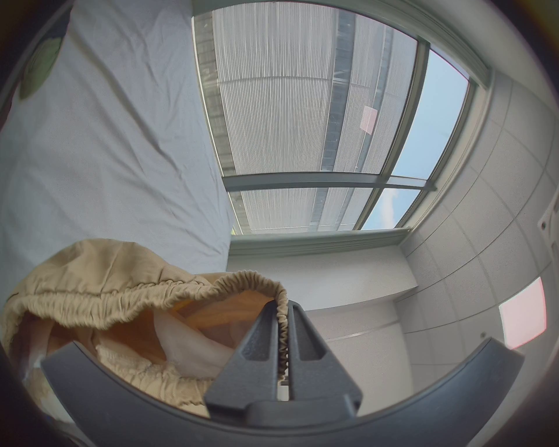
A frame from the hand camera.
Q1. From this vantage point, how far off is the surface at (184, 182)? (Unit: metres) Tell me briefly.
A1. The surface at (184, 182) lies at roughly 0.648 m from the camera.

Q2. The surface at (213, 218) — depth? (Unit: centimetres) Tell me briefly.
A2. Relative to the camera, the surface at (213, 218) sits at a depth of 100.1 cm.

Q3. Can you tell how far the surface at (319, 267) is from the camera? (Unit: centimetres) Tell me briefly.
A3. Seen from the camera, the surface at (319, 267) lies at a depth of 197.1 cm.

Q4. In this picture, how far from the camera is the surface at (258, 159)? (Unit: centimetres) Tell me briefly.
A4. The z-distance from the camera to the surface at (258, 159) is 126.4 cm.

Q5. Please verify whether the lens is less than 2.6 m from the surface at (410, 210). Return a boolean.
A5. true

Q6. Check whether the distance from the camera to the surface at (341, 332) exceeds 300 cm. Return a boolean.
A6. false

